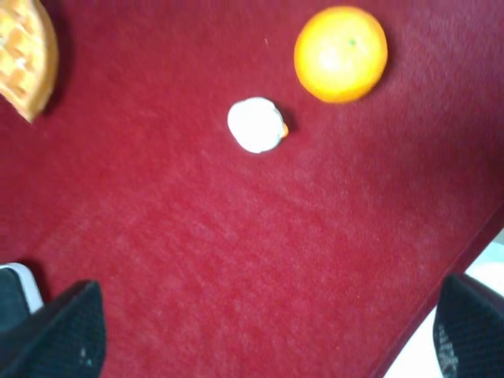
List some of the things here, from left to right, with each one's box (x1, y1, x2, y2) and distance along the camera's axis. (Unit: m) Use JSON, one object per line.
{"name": "small white toy", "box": [228, 97, 288, 154], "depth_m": 0.397}
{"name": "orange fruit", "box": [295, 6, 387, 102], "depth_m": 0.370}

